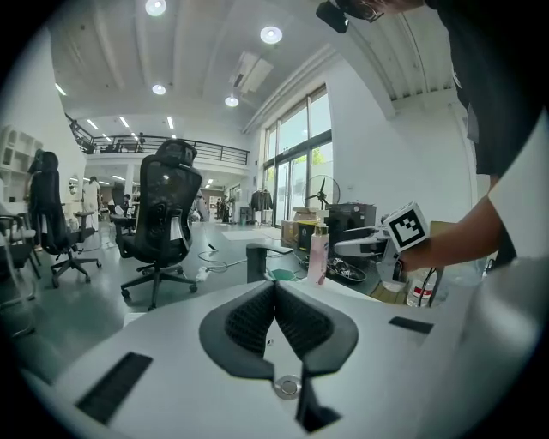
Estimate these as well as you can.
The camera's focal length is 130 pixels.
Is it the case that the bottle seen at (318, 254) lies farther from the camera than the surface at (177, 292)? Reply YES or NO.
NO
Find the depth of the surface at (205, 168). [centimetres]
532.3 cm
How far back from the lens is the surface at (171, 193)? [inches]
29.4 in
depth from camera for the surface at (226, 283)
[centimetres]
119.5 cm
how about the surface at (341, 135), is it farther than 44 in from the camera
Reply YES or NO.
YES
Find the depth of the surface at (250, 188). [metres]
6.323 m
